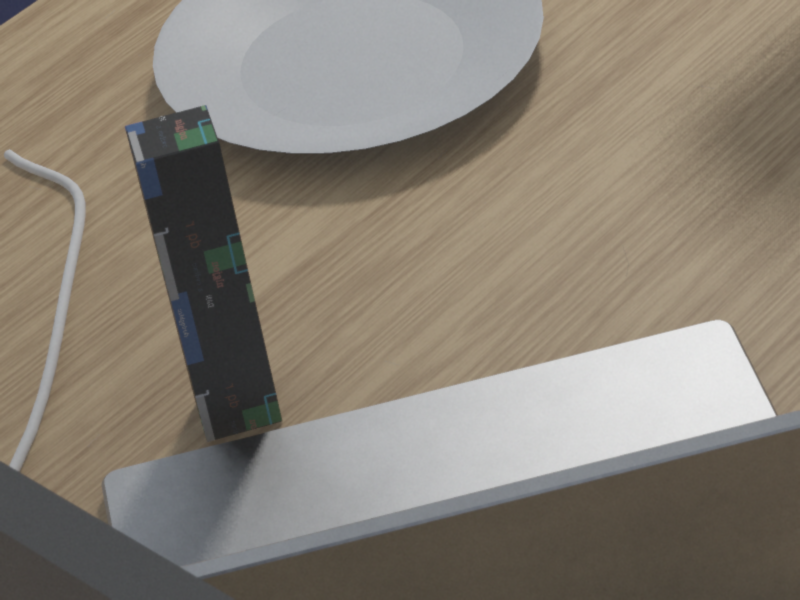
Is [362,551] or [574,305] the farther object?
[574,305]

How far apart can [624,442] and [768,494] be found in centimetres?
26.4

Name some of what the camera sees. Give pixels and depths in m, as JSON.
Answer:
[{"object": "box", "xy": [205, 270], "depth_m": 1.275}]

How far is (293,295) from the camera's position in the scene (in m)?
1.435

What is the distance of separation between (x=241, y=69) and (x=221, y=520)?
1.380ft

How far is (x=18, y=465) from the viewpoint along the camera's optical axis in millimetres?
1348

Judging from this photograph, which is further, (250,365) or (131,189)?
(131,189)

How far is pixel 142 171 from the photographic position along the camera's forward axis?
122.7 cm

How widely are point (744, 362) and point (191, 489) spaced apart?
30.4 centimetres

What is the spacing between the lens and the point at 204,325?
4.257ft

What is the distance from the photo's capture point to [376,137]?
4.954 ft

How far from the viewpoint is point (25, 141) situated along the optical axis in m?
1.588

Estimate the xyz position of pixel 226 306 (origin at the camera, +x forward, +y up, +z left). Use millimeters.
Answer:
(1293, -3, 91)

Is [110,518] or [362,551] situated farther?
[110,518]

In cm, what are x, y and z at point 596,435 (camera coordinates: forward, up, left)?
(129.5, -7.1, -10.4)

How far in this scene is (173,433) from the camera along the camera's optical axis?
1.358 metres

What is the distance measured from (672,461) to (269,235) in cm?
54.0

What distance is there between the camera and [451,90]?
1.555 meters
